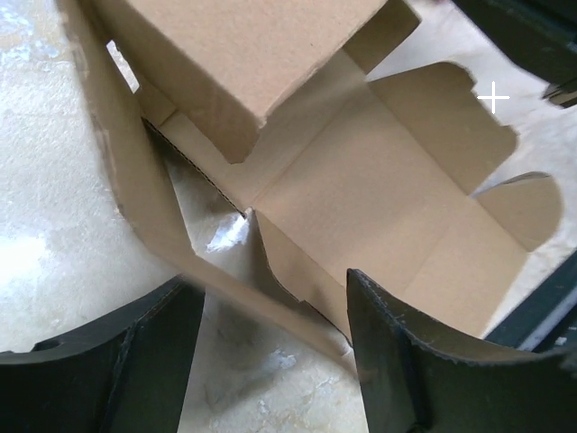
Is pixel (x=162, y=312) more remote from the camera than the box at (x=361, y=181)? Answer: No
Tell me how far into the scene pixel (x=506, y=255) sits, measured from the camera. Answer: 23.6 centimeters
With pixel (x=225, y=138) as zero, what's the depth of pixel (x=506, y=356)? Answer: -3.8 centimeters
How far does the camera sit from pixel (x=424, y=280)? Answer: 21.3 centimeters
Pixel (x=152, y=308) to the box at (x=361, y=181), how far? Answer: 14.0 centimeters
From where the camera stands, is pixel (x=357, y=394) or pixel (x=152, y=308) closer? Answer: Pixel (x=152, y=308)
